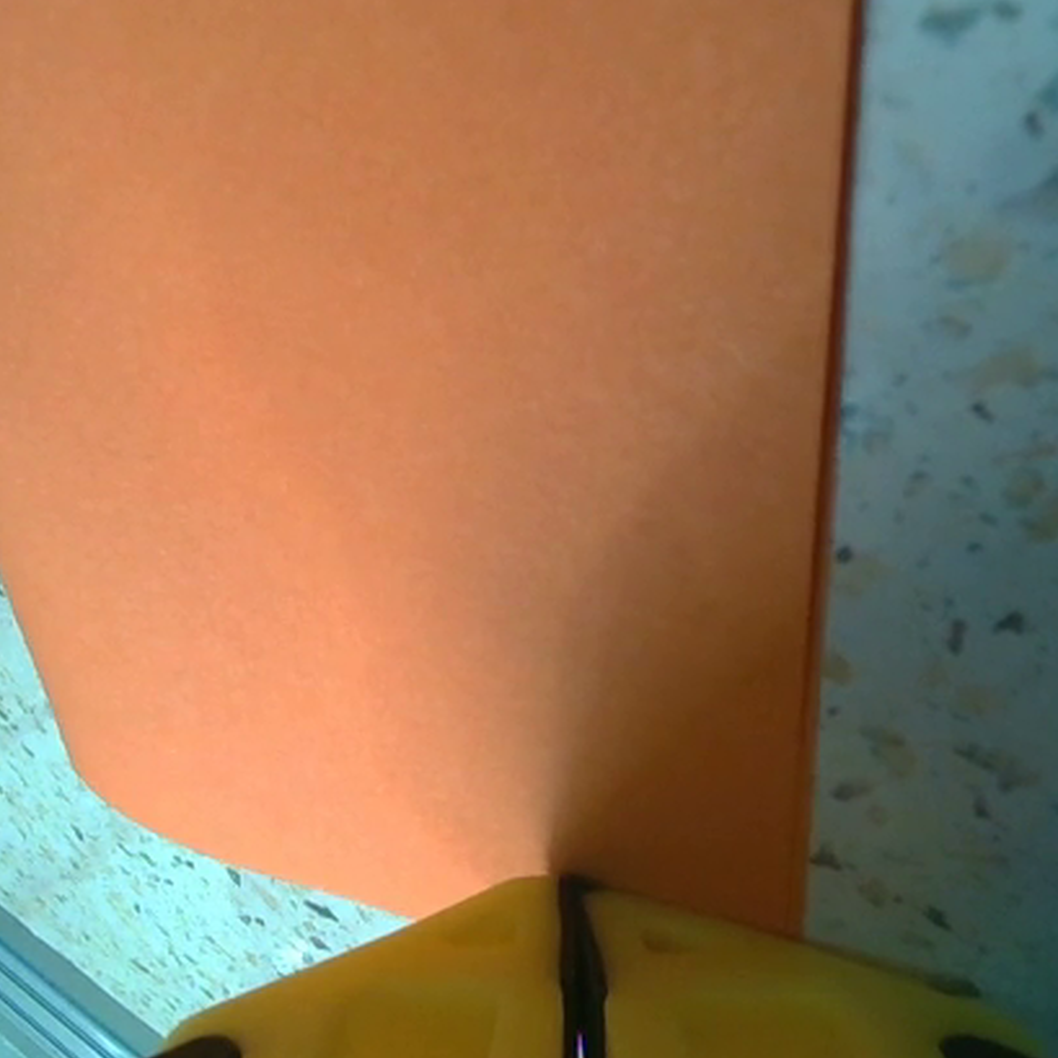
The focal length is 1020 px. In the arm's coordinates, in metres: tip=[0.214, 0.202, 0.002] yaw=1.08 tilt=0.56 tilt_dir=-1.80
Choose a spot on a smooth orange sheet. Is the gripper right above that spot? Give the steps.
Smooth orange sheet: at (360, 278)
Spot straight below the gripper: (590, 929)
Offset right in the image ≈ -0.016 m
Offset up in the image ≈ 0.058 m
Image right, in the arm's axes = (cos(yaw), sin(yaw)) = (cos(1.08), sin(1.08)) = (0.471, 0.882)
Image up, in the arm's axes = (-sin(yaw), cos(yaw)) = (-0.882, 0.471)
Move = offset right × image right + offset up × image up = -0.016 × (0.471, 0.882) + 0.058 × (-0.882, 0.471) = (-0.059, 0.013) m
Target = tip + move = (0.214, 0.202) + (-0.059, 0.013) = (0.155, 0.215) m
Distance to move = √((-0.059)² + 0.013²) = 0.060 m
Lined up (within 0.02 m)? 0.060 ≥ 0.02, so no
